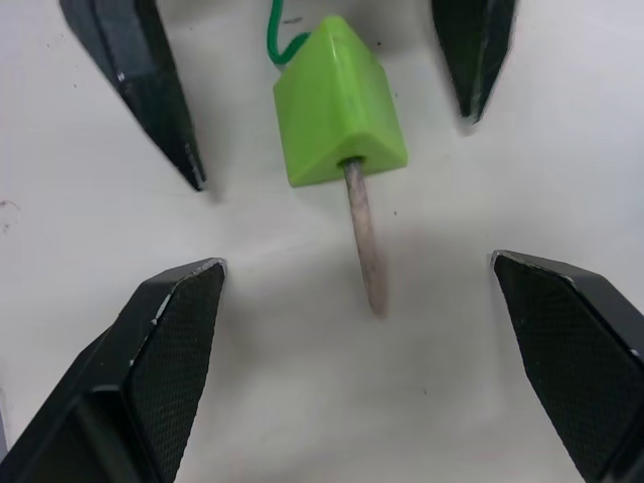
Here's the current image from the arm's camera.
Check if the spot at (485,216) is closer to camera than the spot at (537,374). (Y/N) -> N
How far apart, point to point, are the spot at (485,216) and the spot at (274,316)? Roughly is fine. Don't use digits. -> six centimetres
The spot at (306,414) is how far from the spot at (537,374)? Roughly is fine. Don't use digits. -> five centimetres
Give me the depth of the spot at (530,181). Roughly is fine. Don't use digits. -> eleven centimetres
